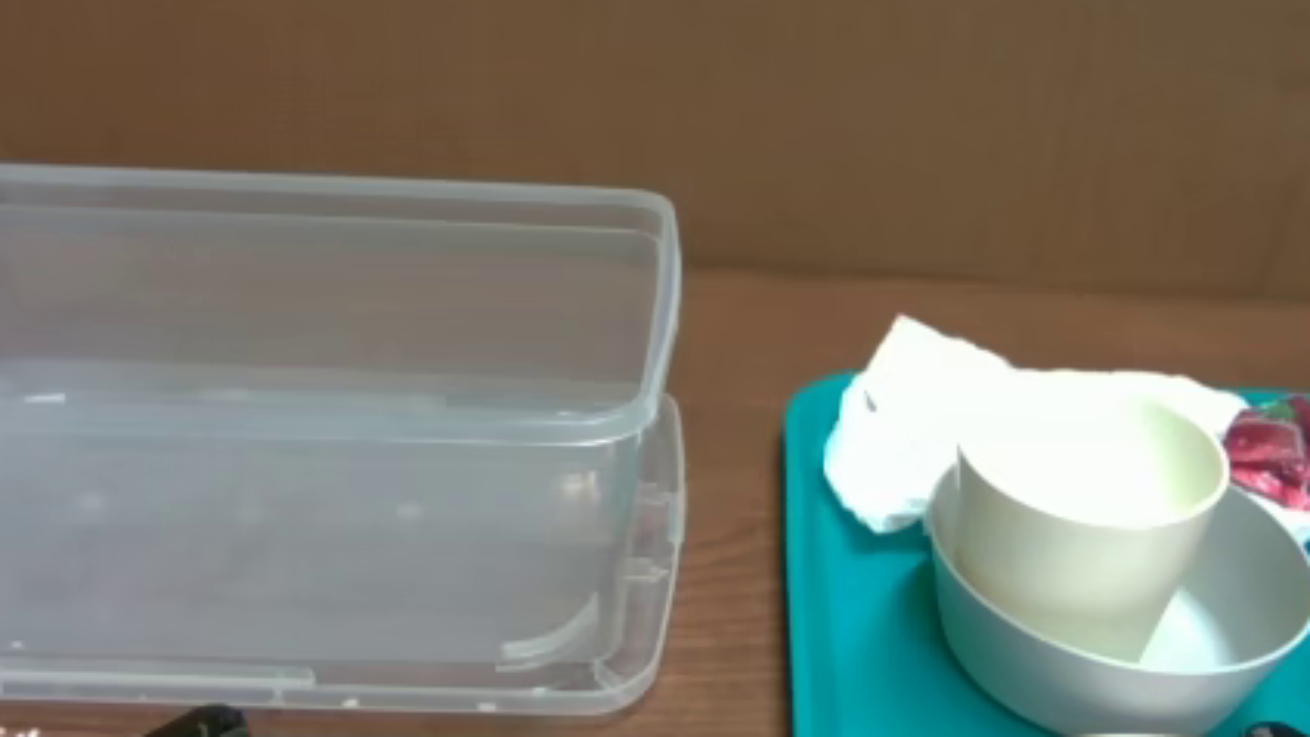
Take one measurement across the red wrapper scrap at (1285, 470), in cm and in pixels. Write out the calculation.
Actual size ≈ 4.3 cm
Edges: (1267, 404), (1296, 508)
Size in the image = sqrt((1296 - 1267)^2 + (508 - 404)^2) = 108 px
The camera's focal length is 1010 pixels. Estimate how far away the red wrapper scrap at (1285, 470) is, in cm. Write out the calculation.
Depth = focal length * actual size / size in the image = 1010 * 4.3 / 108 = 40.2 cm
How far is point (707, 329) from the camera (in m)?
0.545
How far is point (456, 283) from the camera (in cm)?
42.9
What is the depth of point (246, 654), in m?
0.314
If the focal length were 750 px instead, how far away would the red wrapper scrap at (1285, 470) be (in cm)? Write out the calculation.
Depth = focal length * actual size / size in the image = 750 * 4.3 / 108 = 29.9 cm
